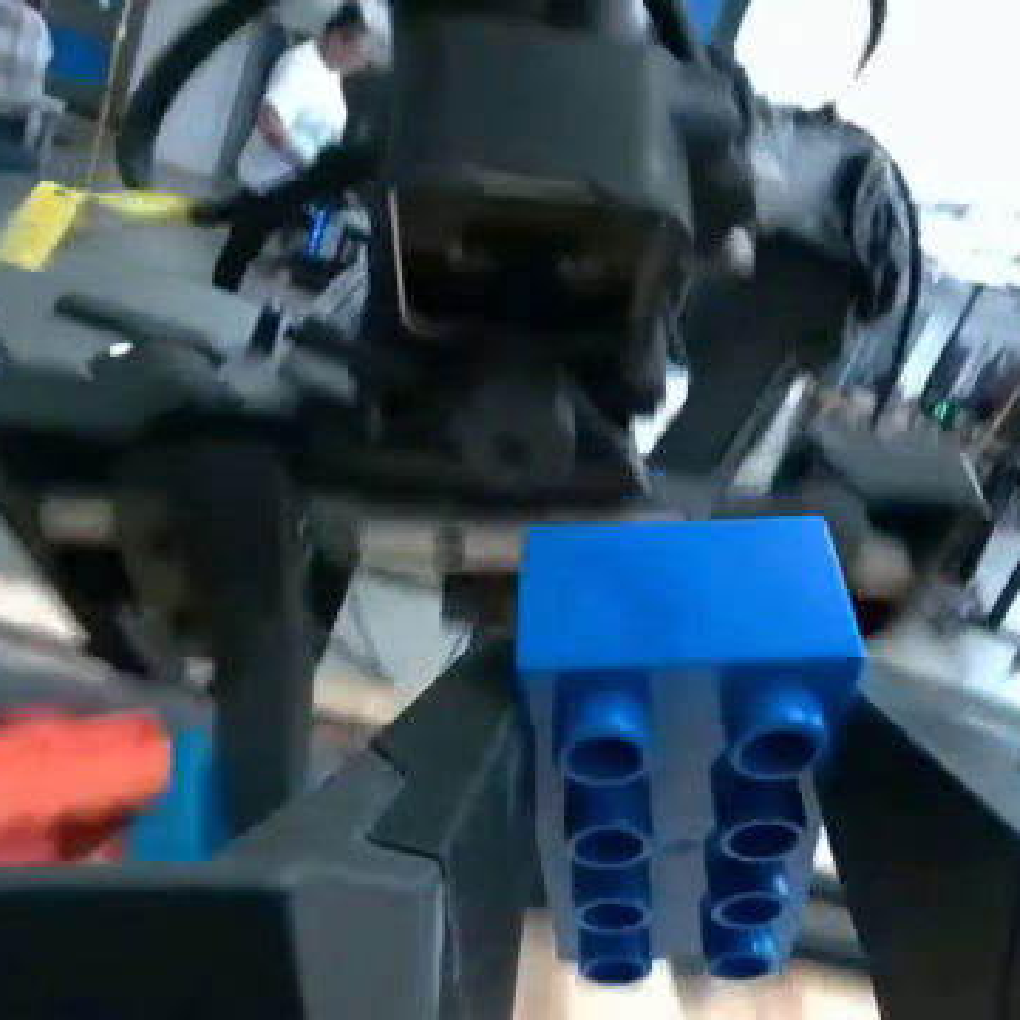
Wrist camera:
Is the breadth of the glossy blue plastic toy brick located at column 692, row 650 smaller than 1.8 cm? No
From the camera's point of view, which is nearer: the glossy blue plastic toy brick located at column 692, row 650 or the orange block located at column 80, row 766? The glossy blue plastic toy brick
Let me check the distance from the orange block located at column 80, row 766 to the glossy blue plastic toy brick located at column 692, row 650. 0.315 m
